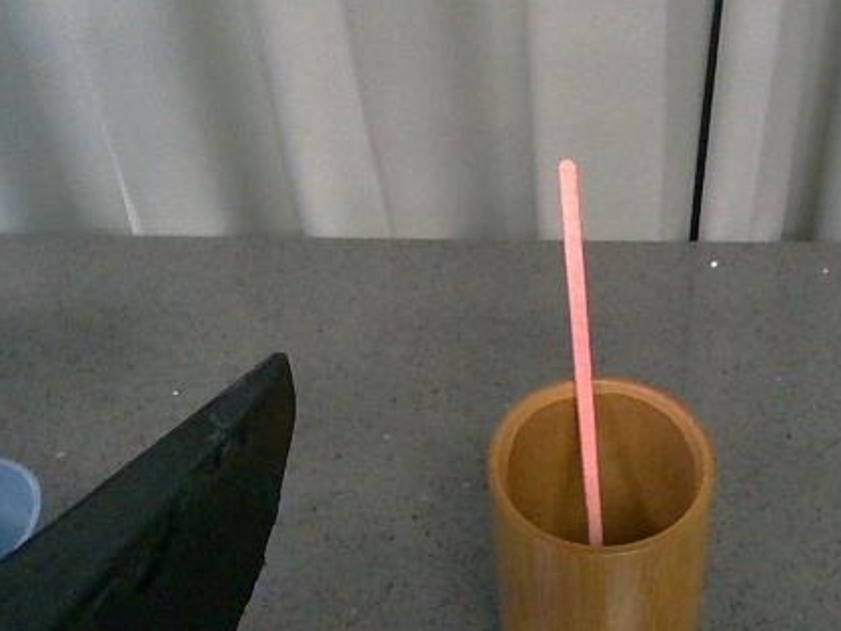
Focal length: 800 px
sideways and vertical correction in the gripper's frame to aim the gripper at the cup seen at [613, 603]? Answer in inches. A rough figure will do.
Right by 1 inch, down by 7 inches.
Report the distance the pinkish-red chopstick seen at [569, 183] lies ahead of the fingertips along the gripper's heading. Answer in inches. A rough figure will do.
8 inches.
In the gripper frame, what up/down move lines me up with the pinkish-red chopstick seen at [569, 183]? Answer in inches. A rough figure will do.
Down by 3 inches.
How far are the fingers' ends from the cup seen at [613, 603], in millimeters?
197 millimeters.
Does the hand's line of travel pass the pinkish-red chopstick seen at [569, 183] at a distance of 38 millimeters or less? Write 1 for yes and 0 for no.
0
